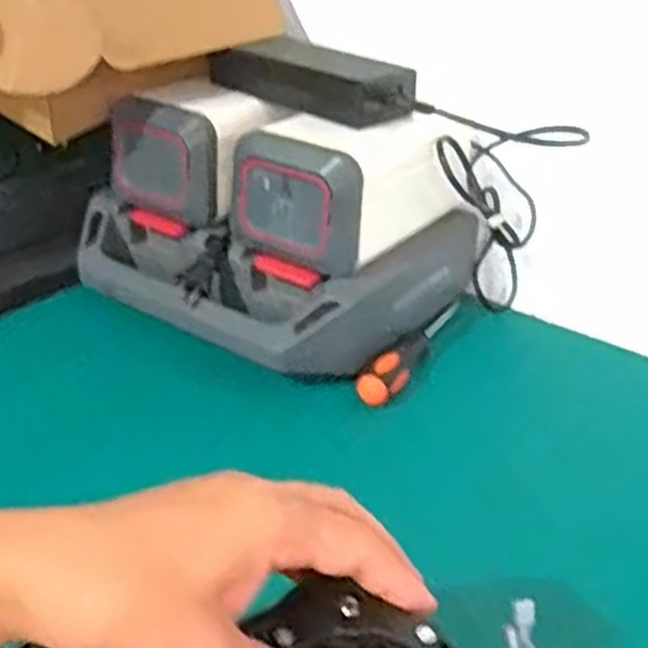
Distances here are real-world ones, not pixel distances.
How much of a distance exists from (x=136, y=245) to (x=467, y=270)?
0.955ft

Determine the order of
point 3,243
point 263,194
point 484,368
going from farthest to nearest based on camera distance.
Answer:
1. point 3,243
2. point 484,368
3. point 263,194

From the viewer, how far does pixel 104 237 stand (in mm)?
711

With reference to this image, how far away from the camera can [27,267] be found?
0.799 metres

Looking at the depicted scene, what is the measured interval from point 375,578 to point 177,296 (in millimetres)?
380

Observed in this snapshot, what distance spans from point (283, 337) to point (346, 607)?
0.307 meters

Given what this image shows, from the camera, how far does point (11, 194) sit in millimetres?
737

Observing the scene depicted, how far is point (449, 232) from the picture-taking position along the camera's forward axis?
2.420 feet

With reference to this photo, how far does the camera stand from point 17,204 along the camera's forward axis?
0.742 m

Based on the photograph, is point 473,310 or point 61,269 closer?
point 473,310

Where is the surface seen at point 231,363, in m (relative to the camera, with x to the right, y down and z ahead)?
(-0.069, 0.029, 0.635)

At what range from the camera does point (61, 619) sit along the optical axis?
0.256 metres

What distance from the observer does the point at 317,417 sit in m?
0.643

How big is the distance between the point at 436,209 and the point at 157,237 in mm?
233

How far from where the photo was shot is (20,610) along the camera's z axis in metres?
0.253

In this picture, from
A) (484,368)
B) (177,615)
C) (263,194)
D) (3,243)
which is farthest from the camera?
(3,243)

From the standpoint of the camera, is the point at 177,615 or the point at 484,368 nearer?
the point at 177,615

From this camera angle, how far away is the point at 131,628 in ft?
0.864

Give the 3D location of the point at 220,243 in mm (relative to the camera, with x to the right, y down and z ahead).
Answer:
(-83, -64, 680)

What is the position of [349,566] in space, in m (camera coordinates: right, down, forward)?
(0.009, 0.083, 0.301)

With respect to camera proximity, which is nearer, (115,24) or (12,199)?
(115,24)

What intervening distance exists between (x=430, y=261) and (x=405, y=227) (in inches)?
1.43
